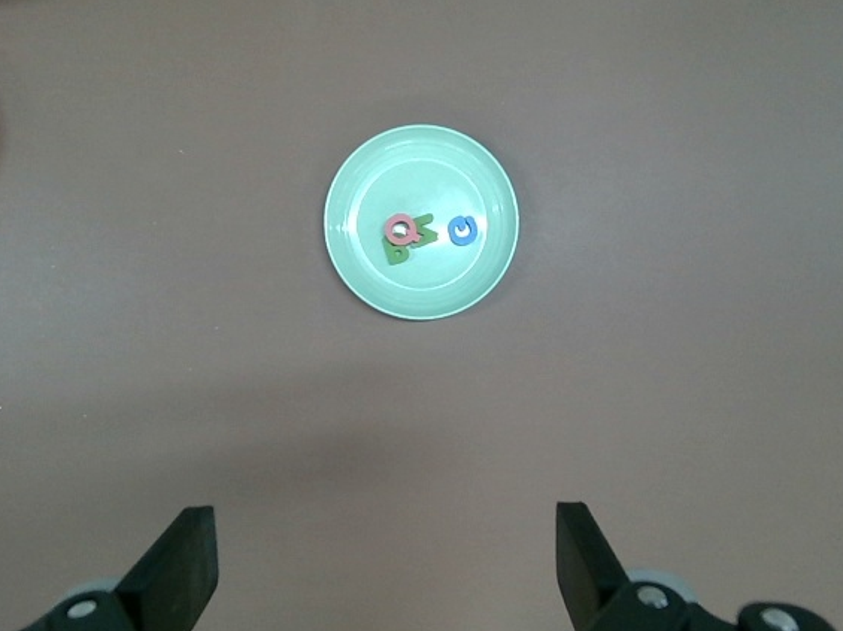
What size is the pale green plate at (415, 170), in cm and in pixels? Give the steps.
Actual size: about 19.8 cm
Edges: (352, 291), (489, 154)
Apparent size = sqrt((489 - 352)^2 + (291 - 154)^2) = 194 px
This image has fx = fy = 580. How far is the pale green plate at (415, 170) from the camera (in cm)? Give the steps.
Distance from the camera = focal length * actual size / apparent size = 580 * 19.8 / 194 = 59.2 cm
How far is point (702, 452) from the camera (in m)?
0.61
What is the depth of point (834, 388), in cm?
61.3
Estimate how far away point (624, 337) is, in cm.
61.1
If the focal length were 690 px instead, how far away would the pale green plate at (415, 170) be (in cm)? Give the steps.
Distance from the camera = focal length * actual size / apparent size = 690 * 19.8 / 194 = 70.4 cm
